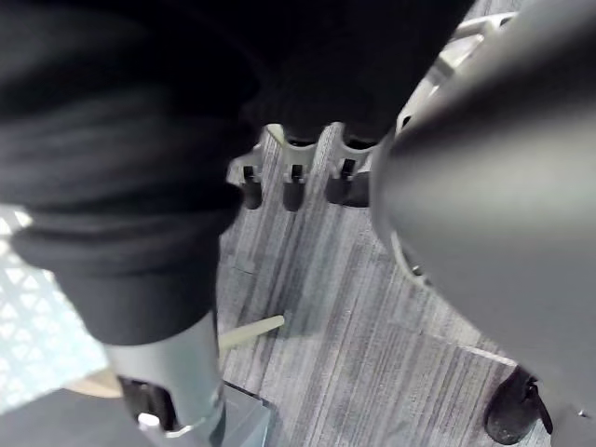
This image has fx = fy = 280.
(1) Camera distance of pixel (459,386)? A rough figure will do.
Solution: Maybe 0.53 m.
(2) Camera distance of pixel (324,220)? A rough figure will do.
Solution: Maybe 0.62 m.
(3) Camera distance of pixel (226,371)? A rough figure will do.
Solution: Maybe 0.70 m.
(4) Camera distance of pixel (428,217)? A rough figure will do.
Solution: Maybe 0.09 m.
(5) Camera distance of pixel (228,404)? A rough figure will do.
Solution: Maybe 0.59 m.
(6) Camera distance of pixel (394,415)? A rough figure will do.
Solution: Maybe 0.57 m.
